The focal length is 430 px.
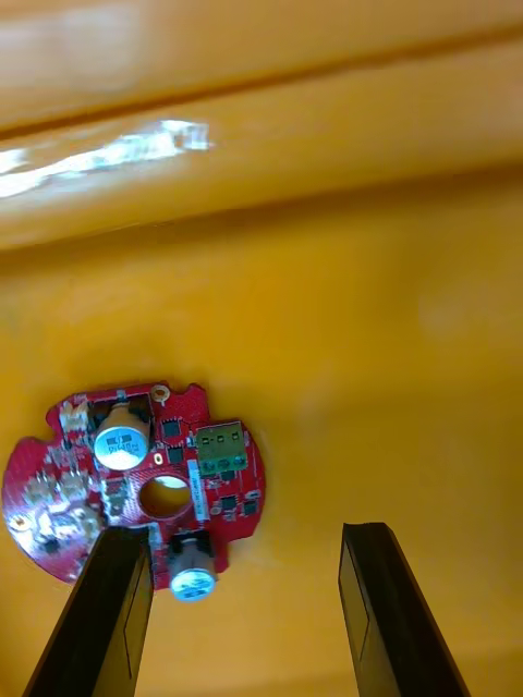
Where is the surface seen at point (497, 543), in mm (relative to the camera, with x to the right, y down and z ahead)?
(103, 86, 176)

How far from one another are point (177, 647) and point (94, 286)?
0.17 meters

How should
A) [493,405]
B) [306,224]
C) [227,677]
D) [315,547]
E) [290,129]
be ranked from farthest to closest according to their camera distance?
[227,677] > [315,547] > [493,405] > [306,224] > [290,129]

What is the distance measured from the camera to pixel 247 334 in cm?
14.0

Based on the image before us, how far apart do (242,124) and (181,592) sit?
0.15m

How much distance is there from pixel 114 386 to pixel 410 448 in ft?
0.36

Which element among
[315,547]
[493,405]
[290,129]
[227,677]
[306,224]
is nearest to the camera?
[290,129]

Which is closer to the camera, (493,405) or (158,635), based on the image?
(493,405)

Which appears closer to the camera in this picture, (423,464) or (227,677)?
(423,464)

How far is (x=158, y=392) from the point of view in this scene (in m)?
0.14

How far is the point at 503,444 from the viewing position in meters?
0.16

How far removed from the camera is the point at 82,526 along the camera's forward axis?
0.15 metres

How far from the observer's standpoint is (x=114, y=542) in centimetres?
9.7

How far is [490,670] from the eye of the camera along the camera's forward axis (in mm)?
208

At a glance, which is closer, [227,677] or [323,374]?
[323,374]

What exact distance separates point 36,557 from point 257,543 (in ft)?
0.28

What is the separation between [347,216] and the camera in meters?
0.13

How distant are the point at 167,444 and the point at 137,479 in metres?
0.02

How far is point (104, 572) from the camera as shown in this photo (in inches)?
3.48

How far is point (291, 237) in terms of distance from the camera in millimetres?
128

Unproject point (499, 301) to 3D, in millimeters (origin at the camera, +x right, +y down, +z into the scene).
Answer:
(80, -12, 136)

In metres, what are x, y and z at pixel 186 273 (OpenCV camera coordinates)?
(-0.020, -0.020, 0.132)

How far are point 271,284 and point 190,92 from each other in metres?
0.08
